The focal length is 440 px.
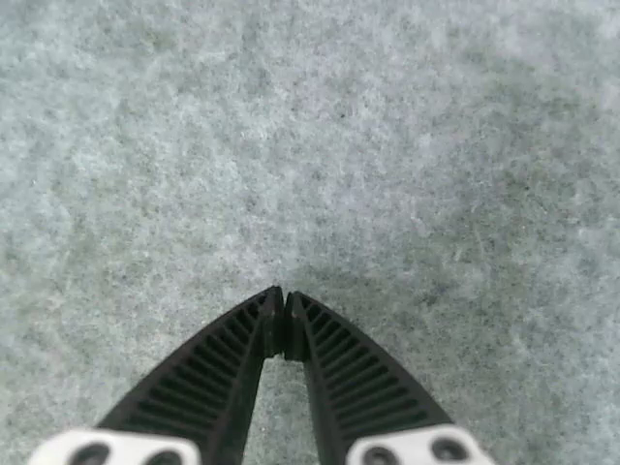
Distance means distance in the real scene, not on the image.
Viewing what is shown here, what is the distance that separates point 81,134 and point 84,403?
0.267 feet

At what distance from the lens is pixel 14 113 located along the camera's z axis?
0.450 feet

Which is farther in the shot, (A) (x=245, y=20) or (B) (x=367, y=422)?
(A) (x=245, y=20)

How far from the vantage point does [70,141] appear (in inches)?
5.42

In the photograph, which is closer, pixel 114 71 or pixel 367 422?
pixel 367 422

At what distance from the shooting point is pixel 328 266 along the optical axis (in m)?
0.14

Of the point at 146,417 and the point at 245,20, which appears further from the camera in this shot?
the point at 245,20

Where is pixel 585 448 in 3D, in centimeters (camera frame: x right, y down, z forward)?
(9.1, 7.1, 14.1)

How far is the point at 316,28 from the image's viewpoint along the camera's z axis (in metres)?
0.15

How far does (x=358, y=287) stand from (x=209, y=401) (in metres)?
0.07

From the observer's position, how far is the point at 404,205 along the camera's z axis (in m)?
0.14

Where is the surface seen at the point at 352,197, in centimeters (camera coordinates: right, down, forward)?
(1.5, -1.0, 14.2)

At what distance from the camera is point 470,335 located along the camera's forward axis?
14.1 cm

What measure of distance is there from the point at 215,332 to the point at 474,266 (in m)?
0.09

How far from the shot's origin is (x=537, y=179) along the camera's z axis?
148 millimetres

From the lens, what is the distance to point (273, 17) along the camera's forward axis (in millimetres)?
146

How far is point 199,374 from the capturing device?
0.09 metres

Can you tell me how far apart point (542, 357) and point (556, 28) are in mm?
112

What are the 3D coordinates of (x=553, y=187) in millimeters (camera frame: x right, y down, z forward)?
(83, -13, 148)

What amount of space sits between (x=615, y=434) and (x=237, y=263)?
0.443 ft

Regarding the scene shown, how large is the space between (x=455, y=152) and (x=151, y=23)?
0.11 metres
